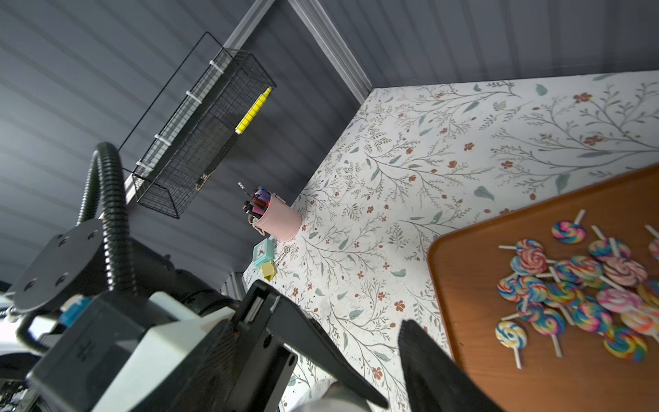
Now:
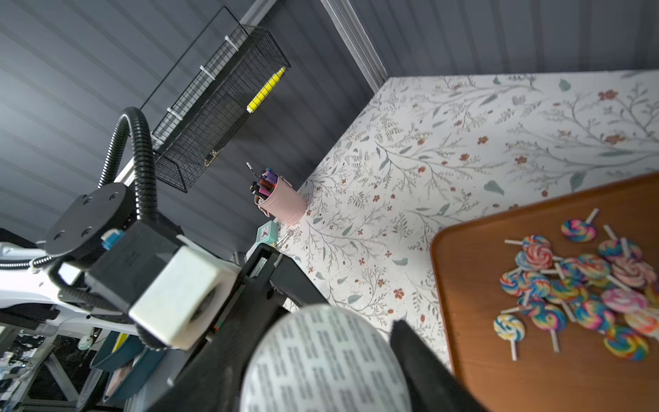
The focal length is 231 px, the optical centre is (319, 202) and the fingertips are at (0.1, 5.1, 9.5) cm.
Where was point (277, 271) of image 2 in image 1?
[274, 317]
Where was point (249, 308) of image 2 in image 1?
[243, 363]
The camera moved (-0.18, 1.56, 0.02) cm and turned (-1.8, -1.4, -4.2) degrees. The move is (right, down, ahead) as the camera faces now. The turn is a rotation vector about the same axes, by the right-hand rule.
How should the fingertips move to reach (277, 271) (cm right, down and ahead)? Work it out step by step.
Same point in image 1: (274, 317)
Lens distortion: small, but non-square pixels can throw off triangulation
Estimated depth ≈ 16.3 cm
Right of the camera ≈ -3.0 cm
Down from the camera ≈ 4.5 cm
Offset = (right, down, depth) − fingertips = (-3.0, 4.5, 16.3) − (0.1, 5.1, 9.5) = (-3.1, -0.6, 6.8) cm
Between the fingers? no
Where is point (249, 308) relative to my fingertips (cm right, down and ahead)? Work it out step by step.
Same point in image 1: (243, 363)
Lens distortion: small, but non-square pixels can throw off triangulation
Estimated depth ≈ 15.2 cm
Right of the camera ≈ -4.6 cm
Down from the camera ≈ 6.5 cm
Offset = (right, down, depth) − fingertips = (-4.6, 6.5, 15.2) − (0.1, 5.1, 9.5) = (-4.7, 1.4, 5.7) cm
Between the fingers? no
